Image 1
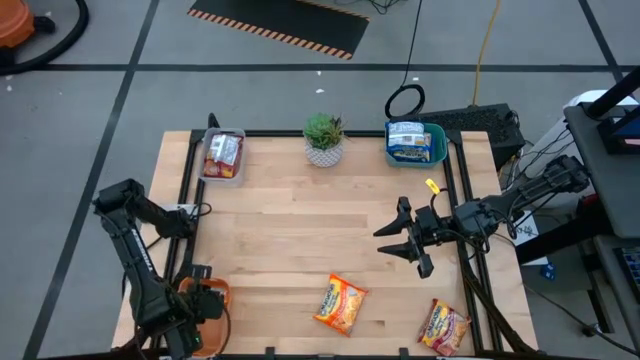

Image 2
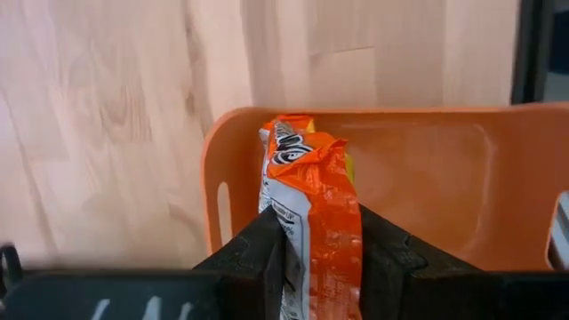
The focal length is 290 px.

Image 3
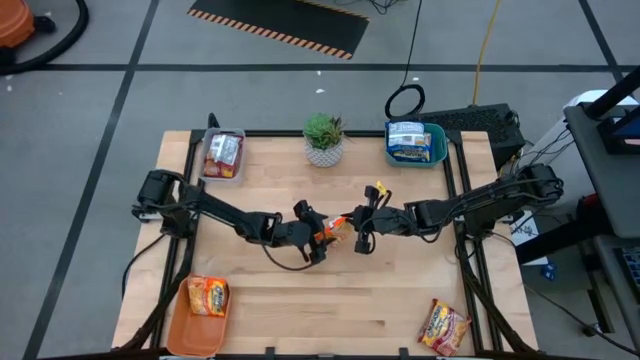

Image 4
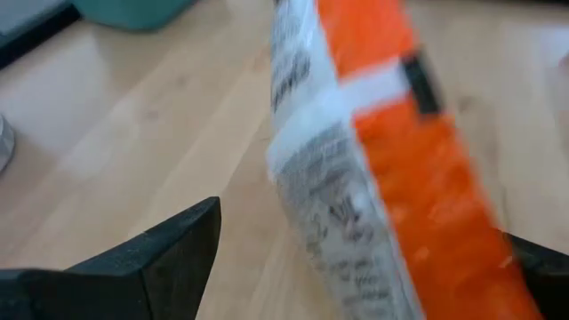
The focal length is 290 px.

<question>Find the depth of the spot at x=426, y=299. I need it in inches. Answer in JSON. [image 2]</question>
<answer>{"result_in": 1.9}</answer>
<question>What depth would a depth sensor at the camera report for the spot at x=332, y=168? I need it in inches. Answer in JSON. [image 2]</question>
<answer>{"result_in": 3.3}</answer>
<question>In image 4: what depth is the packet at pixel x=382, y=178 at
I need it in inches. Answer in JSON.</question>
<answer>{"result_in": 2.2}</answer>
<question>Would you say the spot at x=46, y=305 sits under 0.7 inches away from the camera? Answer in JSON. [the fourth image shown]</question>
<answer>{"result": false}</answer>
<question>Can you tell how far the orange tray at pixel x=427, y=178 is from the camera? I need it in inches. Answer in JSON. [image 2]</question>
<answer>{"result_in": 9.0}</answer>
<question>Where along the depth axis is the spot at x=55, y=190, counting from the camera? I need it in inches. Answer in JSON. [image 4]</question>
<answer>{"result_in": 8.4}</answer>
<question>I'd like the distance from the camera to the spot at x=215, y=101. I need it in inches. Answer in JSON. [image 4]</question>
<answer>{"result_in": 10.5}</answer>
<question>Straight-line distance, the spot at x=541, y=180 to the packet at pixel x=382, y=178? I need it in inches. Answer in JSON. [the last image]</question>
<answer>{"result_in": 8.8}</answer>
